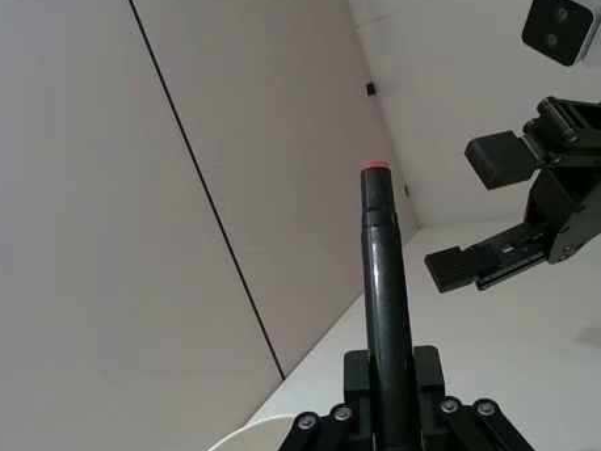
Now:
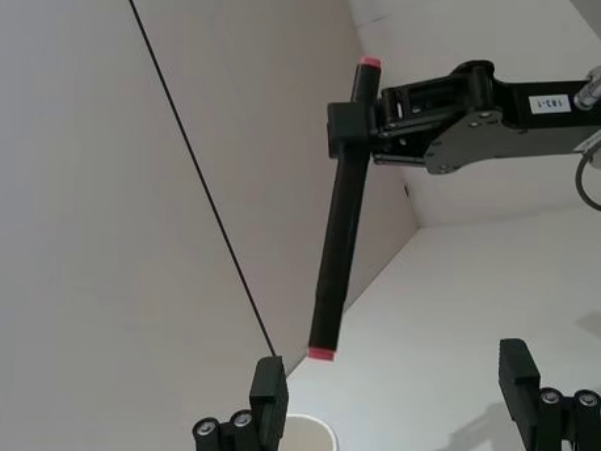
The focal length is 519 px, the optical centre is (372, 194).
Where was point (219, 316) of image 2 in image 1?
[219, 317]
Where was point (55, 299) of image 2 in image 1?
[55, 300]
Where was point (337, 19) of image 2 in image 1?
[337, 19]
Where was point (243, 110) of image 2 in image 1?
[243, 111]
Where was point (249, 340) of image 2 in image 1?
[250, 341]
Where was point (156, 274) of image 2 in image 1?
[156, 275]
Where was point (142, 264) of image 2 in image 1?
[142, 265]
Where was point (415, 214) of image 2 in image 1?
[415, 214]
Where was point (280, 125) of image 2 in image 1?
[280, 125]
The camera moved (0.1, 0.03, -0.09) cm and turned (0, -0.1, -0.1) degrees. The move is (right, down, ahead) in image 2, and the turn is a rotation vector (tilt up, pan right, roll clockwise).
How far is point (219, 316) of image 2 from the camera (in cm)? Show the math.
In image 1: (219, 317)
Lens distortion: small
Corrected for the turn = (219, 317) rotated by (0, 0.1, 0.1) degrees = (220, 317)
Parallax in x = 220 - 219 = 1 px, too small to triangulate
Depth by eye ≈ 50.3 cm
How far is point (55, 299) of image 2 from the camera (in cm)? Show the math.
In image 1: (55, 300)
Lens distortion: small
Corrected for the turn = (55, 300) rotated by (0, 0.1, 0.1) degrees = (56, 299)
Parallax in x = 56 - 55 = 1 px, too small to triangulate
Depth by eye ≈ 37.2 cm
